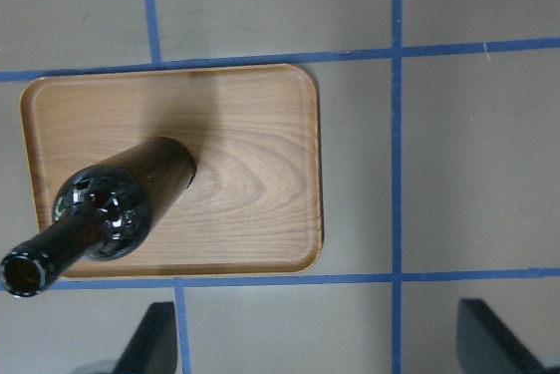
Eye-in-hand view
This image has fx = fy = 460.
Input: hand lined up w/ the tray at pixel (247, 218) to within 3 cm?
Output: no
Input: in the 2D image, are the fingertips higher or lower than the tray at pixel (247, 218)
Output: lower
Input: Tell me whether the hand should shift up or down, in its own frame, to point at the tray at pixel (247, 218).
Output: down
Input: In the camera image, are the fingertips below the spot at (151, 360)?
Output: no
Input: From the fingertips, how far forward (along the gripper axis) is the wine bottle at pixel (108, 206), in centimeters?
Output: 16.0 cm
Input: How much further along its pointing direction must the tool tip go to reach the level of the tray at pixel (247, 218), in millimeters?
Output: 332 mm
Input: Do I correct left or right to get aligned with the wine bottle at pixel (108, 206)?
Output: left
